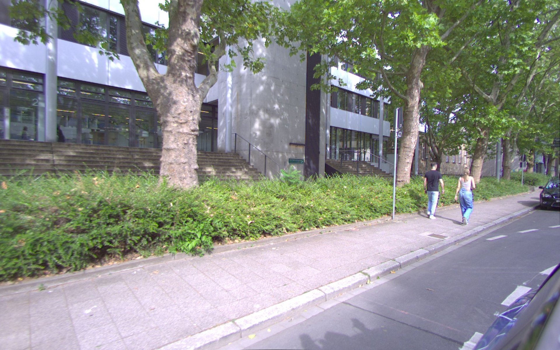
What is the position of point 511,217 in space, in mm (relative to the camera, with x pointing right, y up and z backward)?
(8215, -1532, -10107)

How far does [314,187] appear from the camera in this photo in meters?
8.85

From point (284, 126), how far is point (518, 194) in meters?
16.3

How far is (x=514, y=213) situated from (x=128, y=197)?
12.9 meters

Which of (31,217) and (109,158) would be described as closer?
(31,217)

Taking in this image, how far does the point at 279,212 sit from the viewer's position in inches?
233

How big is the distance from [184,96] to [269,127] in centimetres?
1097

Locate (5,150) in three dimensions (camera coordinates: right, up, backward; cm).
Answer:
(-847, 65, -906)

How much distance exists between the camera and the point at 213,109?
1924cm

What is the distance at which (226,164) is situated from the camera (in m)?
13.5

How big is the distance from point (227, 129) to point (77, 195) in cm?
1192

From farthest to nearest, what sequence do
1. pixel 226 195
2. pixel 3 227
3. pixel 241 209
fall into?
pixel 226 195 → pixel 241 209 → pixel 3 227

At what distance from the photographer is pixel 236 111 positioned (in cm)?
1597

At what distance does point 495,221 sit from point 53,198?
434 inches

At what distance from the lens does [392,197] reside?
30.9 ft

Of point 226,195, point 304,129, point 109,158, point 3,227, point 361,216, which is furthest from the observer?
point 304,129

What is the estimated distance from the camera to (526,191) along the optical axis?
875 inches

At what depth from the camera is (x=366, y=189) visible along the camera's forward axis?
942 cm

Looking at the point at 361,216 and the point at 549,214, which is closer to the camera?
the point at 361,216

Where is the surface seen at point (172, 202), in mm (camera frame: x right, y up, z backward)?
(-1569, -443, -4364)

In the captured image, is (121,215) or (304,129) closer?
(121,215)

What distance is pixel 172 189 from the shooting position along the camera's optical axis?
4.92 metres

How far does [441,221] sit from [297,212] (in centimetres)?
472
